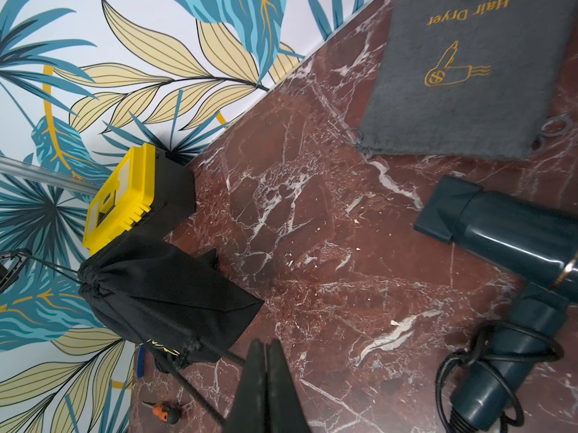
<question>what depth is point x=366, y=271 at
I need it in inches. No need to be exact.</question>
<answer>15 in</answer>
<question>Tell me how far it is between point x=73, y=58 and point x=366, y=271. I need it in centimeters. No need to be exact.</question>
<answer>69 cm</answer>
